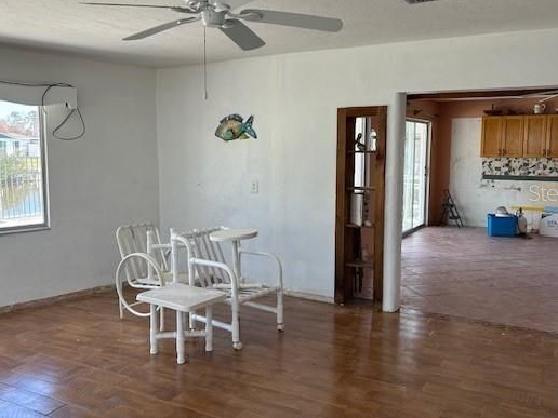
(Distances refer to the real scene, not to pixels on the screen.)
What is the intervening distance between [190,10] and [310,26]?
1.93ft

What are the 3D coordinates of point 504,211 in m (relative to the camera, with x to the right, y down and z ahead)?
(3.99, 0.04, 8.77)

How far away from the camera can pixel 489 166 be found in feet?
30.6

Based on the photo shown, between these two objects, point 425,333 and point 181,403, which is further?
point 425,333

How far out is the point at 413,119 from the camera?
8730 millimetres

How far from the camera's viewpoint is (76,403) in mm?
2950

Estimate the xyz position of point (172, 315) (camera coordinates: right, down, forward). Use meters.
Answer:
(-0.96, 0.96, 4.51)

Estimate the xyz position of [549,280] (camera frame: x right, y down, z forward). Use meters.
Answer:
(3.08, 0.81, 5.65)

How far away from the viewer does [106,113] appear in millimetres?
5278

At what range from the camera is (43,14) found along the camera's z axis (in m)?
3.33

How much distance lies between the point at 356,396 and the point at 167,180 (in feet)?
12.0

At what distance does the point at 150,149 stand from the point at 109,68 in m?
1.00

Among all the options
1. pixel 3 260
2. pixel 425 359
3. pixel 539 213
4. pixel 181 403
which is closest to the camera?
pixel 181 403

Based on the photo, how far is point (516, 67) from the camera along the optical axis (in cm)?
382

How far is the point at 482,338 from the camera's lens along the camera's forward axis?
3.92 m

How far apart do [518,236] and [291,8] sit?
23.0ft

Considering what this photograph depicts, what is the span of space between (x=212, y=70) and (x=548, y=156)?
6.47 m

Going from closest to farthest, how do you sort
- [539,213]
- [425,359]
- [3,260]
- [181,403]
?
1. [181,403]
2. [425,359]
3. [3,260]
4. [539,213]

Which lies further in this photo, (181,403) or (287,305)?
(287,305)

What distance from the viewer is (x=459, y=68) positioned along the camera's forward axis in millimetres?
4018

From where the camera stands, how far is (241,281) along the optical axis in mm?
4199

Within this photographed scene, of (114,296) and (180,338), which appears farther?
(114,296)

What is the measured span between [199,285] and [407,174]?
19.2ft
